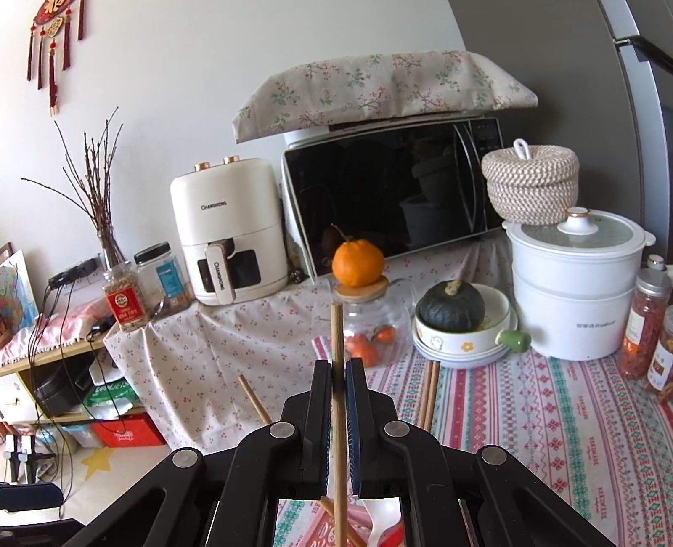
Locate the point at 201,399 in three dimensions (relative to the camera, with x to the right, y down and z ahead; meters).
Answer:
(-0.318, 0.272, 0.643)

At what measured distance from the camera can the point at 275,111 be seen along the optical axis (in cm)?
44.1

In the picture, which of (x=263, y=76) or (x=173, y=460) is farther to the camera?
(x=263, y=76)

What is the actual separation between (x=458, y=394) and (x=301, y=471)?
0.383 meters

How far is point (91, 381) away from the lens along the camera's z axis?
686 millimetres

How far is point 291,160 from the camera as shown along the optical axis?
510 millimetres

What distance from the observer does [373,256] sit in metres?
0.473

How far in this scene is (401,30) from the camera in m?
0.716

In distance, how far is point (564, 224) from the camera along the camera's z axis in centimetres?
37.4

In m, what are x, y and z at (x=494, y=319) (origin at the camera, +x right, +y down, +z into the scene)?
(0.236, 0.054, 0.428)

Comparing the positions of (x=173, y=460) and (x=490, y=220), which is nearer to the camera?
(x=173, y=460)

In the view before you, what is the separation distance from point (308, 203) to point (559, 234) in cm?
41.8

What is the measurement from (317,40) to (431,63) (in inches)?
17.62

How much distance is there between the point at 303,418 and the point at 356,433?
0.018 metres

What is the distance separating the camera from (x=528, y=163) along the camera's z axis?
1.191 ft

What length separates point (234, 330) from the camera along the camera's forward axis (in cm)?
64.1

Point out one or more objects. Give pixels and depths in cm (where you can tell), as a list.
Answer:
- microwave (391, 198): 56.9 cm
- holder (322, 530)

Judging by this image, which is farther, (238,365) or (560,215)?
(238,365)
